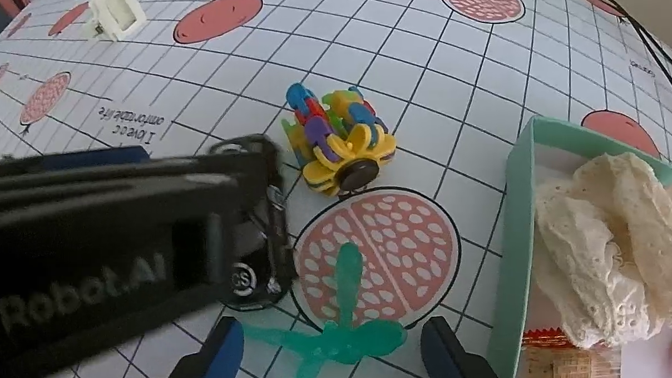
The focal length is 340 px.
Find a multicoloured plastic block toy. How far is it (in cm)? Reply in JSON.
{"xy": [336, 143], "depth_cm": 11.5}
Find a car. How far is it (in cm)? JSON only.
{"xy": [256, 274], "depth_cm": 11.5}
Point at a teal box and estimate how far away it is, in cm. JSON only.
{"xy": [512, 241], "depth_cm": 11.9}
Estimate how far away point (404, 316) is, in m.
0.127
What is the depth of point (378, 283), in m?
0.133
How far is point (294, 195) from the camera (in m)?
0.150
